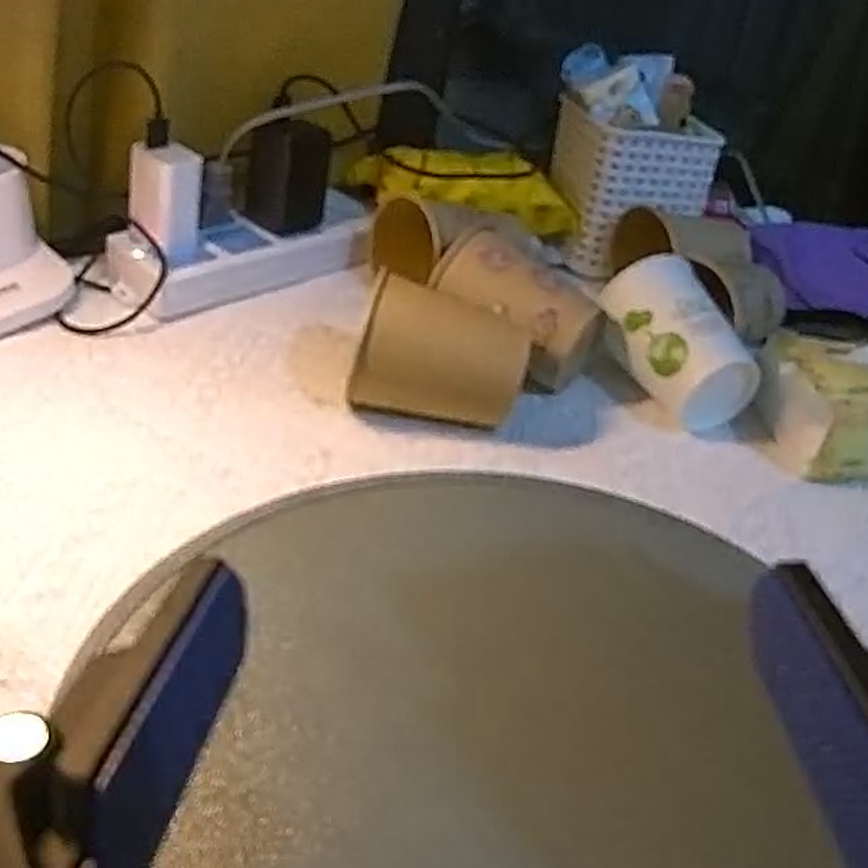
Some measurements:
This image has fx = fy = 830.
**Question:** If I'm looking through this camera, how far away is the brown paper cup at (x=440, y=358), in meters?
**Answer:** Approximately 0.389 m.

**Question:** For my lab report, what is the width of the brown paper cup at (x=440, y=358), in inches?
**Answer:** Approximately 3.1 in.

